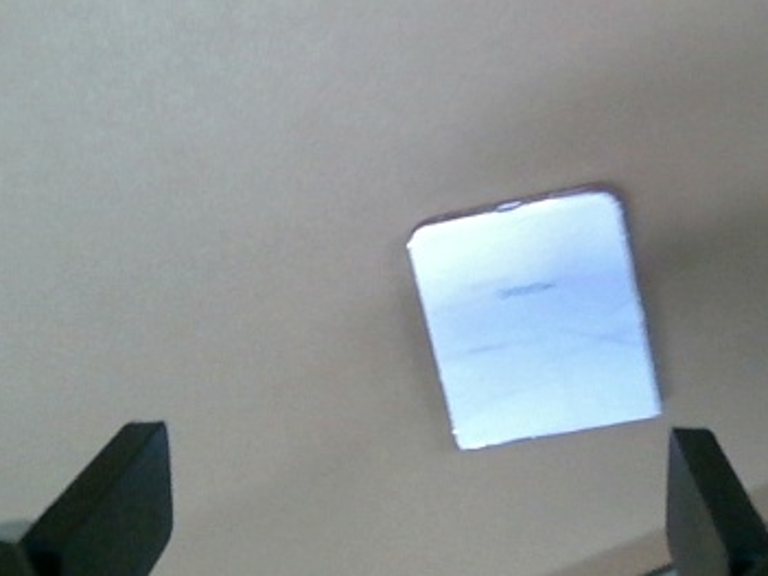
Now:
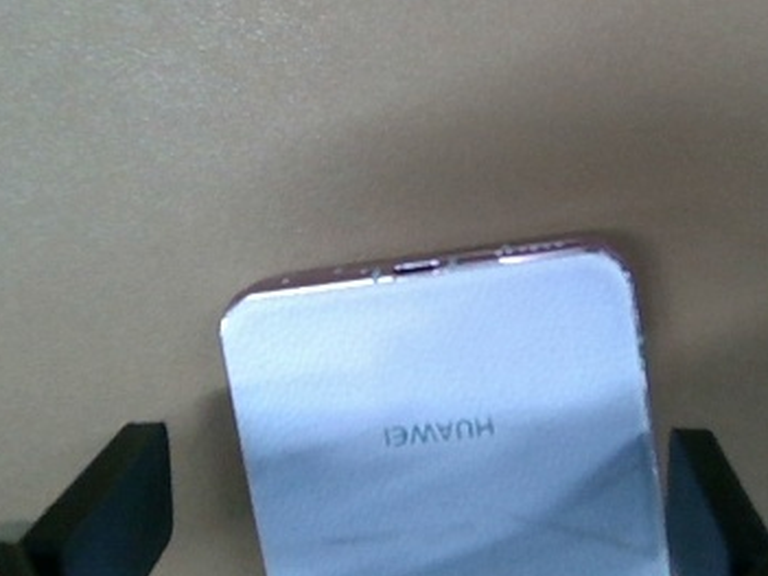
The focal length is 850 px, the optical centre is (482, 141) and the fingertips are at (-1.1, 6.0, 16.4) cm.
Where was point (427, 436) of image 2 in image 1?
[520, 292]
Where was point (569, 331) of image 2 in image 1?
[589, 233]
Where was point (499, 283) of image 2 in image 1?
[548, 213]
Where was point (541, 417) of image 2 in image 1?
[578, 278]
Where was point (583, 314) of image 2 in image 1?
[594, 225]
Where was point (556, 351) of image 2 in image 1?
[582, 244]
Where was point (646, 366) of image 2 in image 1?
[635, 252]
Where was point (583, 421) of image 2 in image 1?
[599, 278]
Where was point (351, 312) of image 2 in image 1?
[479, 230]
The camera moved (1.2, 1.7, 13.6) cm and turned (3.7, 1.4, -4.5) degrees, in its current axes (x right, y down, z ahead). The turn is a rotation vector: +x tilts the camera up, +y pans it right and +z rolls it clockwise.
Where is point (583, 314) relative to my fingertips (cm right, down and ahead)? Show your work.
Same point in image 1: (594, 225)
Lens distortion: small, but the point shifts too little to triangulate reliably
Depth: about 14.9 cm
Right of the camera = (x - centre x) * depth / focal length = (583 - 482) * 14.9 / 850 = 1.8 cm
Down from the camera = (y - centre y) * depth / focal length = (314 - 141) * 14.9 / 850 = 3.0 cm
Offset = (right, down, depth) - fingertips = (1.8, 3.0, 14.9) - (-1.1, 6.0, 16.4) = (2.9, -3.0, -1.5) cm
Is that point where the fingertips would close? no
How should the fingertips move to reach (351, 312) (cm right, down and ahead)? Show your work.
Same point in image 1: (479, 230)
Lens distortion: small
Corrected for the turn = (479, 230) rotated by (-3.7, -1.4, 4.5) degrees = (449, 285)
Disparity in x = 449 - 351 = 98 px
Pixels from centre = 449 - 482 = -33 px
Depth = (focal length * move right - pixels from centre * move ahead) / disparity = (850 * 1.2 - (-33) * 13.6) / 98 = (1020 - (-448.8)) / 98 = 1468.8 / 98 = 15.0 cm
Right of the camera = (x - centre x) * depth / focal length = (351 - 482) * 15.0 / 850 = -2.3 cm
Down from the camera = (y - centre y) * depth / focal length = (312 - 141) * 15.0 / 850 = 3.0 cm
Offset = (right, down, depth) - fingertips = (-2.3, 3.0, 15.0) - (-1.1, 6.0, 16.4) = (-1.2, -3.0, -1.4) cm
Is that point where the fingertips would close? no
